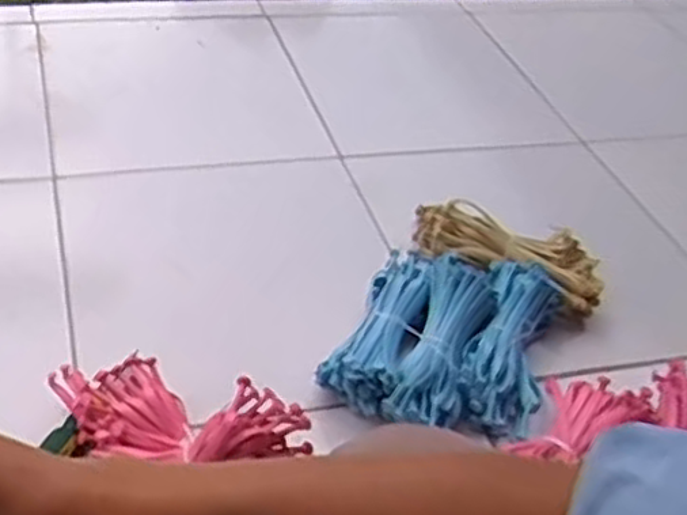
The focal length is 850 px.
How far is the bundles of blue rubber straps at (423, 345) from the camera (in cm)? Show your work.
Edges: (319, 364), (543, 403)
Physical size ≈ 24.1 cm
Apparent size = √((543 - 319)² + (403 - 364)²) = 227 px
Depth = focal length × physical size / apparent size = 850 × 24.1 / 227 = 90.2 cm
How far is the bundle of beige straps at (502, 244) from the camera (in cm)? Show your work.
Edges: (416, 209), (604, 287)
Physical size ≈ 24.3 cm
Apparent size = √((604 - 416)² + (287 - 209)²) = 204 px
Depth = focal length × physical size / apparent size = 850 × 24.3 / 204 = 101.2 cm
